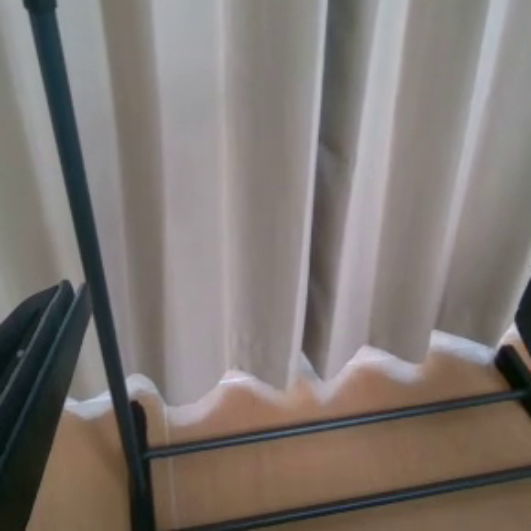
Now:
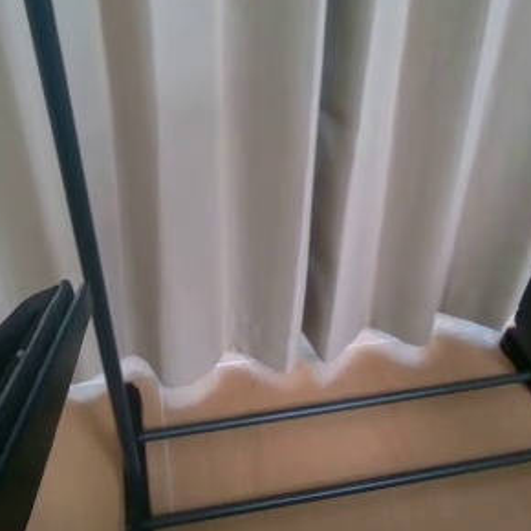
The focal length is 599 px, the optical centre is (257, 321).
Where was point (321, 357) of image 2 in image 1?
[320, 375]
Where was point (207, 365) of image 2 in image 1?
[210, 383]
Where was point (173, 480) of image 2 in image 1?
[177, 497]
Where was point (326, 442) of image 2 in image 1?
[326, 459]
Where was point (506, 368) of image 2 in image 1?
[500, 386]
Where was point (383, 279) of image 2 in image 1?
[381, 299]
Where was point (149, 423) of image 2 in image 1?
[153, 441]
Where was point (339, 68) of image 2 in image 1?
[337, 105]
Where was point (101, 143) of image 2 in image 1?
[108, 176]
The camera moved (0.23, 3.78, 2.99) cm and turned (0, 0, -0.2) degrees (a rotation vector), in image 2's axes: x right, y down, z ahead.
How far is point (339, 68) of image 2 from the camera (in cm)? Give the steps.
Same point in image 1: (337, 105)
Lens distortion: small
Without the rotation = (337, 105) rotated by (0, 0, 0.2) degrees = (338, 105)
Disparity in y = 105 − 68 = 37 px
Pixels from centre = 105 − 321 = -216 px
Depth = (focal length × move down − pixels from centre × move ahead) / disparity = (599 × 3.78 − (-216) × 2.99) / 37 = (2264.22 − (-645.84)) / 37 = 2910.06 / 37 = 78.7 cm
